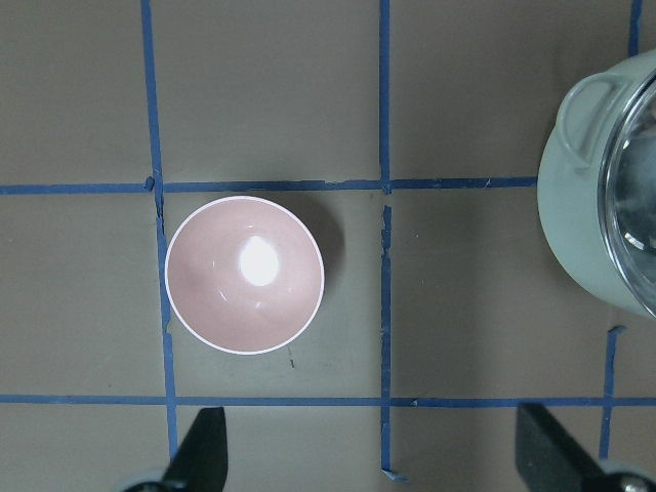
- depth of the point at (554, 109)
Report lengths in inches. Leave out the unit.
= 18.6
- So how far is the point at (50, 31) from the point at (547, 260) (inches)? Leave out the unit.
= 22.1
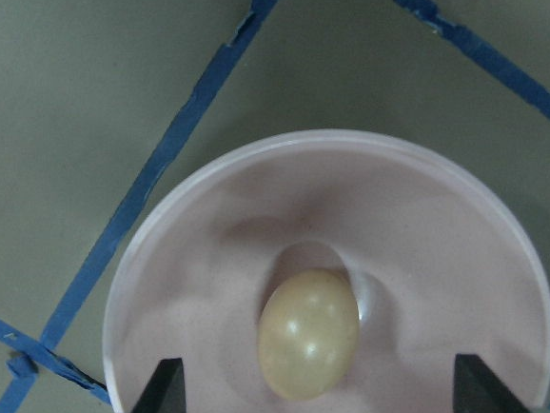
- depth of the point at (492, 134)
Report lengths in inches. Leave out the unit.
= 8.0
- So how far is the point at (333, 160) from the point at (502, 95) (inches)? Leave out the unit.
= 3.7
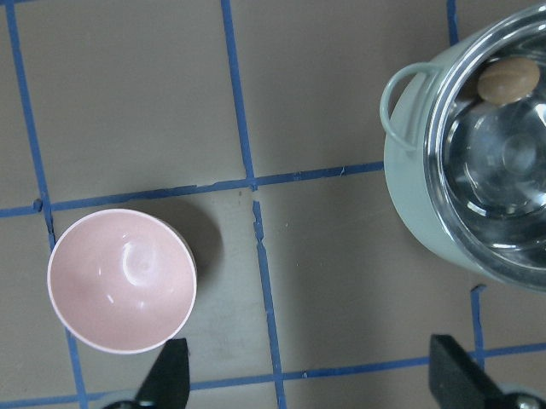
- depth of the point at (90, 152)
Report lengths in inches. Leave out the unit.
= 18.3
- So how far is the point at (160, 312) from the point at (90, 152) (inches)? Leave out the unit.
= 8.1
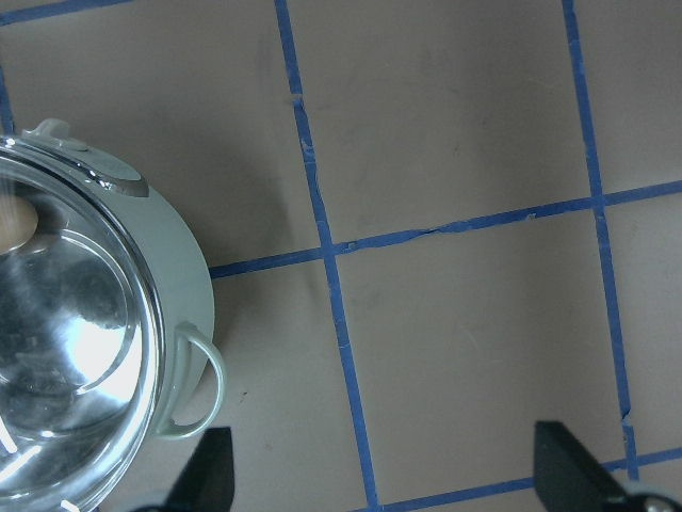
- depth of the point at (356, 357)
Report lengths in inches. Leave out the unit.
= 16.8
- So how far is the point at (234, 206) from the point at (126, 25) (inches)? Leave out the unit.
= 6.8
